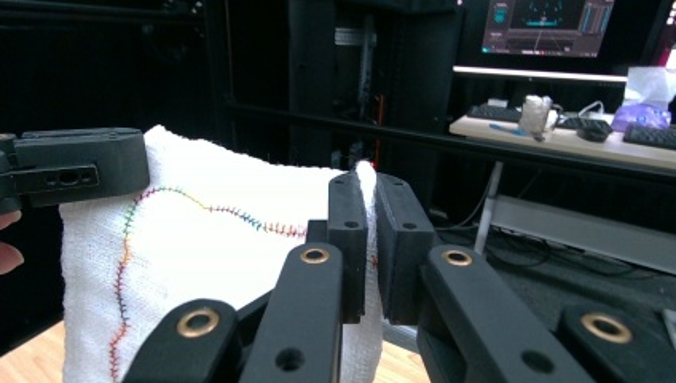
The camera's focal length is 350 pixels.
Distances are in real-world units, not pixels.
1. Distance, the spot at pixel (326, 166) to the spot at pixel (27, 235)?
1.05m
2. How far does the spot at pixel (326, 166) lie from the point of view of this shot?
1.57m
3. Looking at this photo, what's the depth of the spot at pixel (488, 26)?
1.27m
